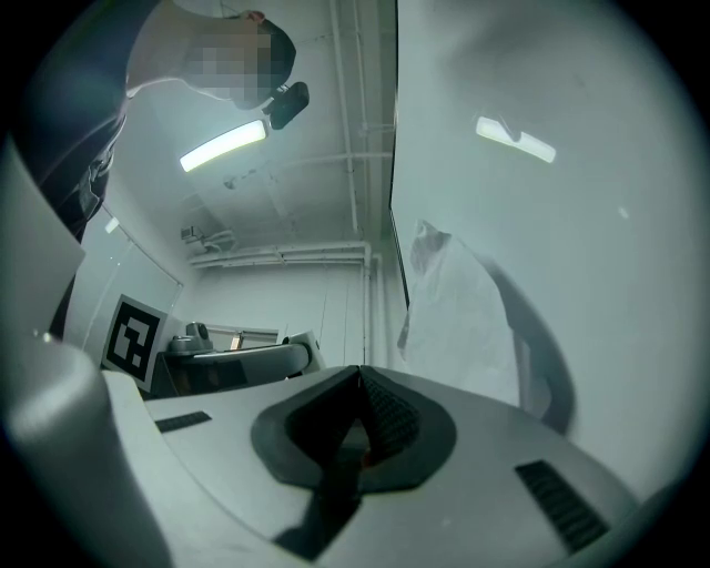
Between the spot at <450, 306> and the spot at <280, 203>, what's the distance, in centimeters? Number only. 290.3
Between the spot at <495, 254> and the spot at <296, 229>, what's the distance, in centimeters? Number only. 311.7
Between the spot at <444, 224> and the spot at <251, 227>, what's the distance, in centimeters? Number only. 345.3
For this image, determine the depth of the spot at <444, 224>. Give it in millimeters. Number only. 170
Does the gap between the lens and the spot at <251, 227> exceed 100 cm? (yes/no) yes
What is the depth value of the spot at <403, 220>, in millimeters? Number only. 362
